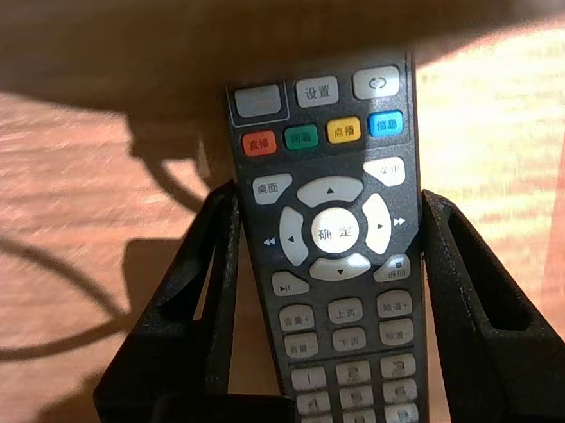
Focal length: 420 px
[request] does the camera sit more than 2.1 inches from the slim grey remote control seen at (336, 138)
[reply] yes
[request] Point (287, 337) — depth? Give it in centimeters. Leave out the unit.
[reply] 13.2
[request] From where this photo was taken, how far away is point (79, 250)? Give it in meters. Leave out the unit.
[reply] 0.148
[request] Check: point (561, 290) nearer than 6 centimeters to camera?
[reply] no
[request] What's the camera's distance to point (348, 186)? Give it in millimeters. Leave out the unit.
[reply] 118
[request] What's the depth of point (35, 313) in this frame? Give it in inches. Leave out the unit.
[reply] 6.1
